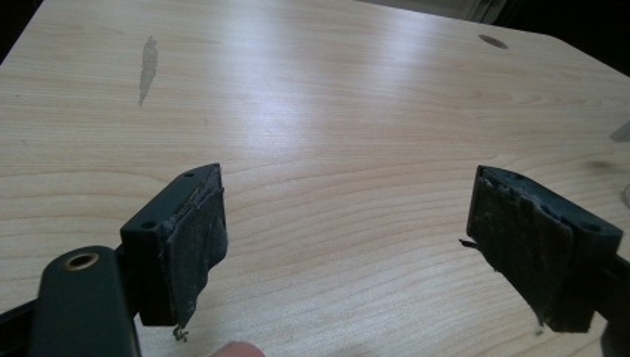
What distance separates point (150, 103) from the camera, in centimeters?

It's roughly 18.7 cm from the lens.

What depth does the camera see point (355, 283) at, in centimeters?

It's about 13.6 cm away.

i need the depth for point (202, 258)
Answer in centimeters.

It's 8.3 cm away.

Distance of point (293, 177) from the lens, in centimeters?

It's about 17.2 cm away.

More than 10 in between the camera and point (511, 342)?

No.

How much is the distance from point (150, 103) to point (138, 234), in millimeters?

Best guess: 149 mm.

